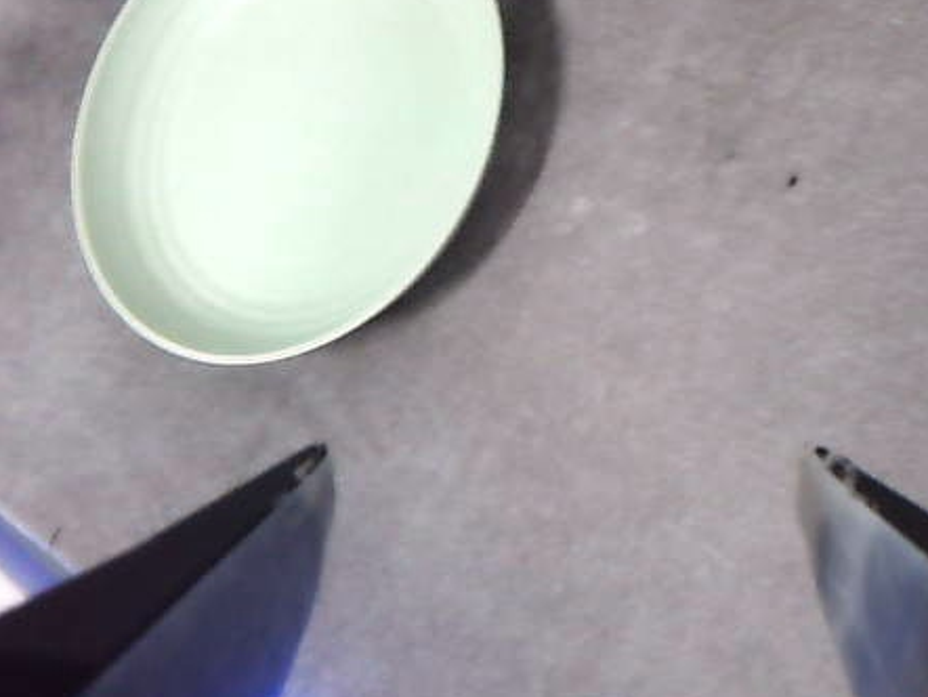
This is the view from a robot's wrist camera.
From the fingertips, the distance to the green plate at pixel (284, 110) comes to 306 millimetres.
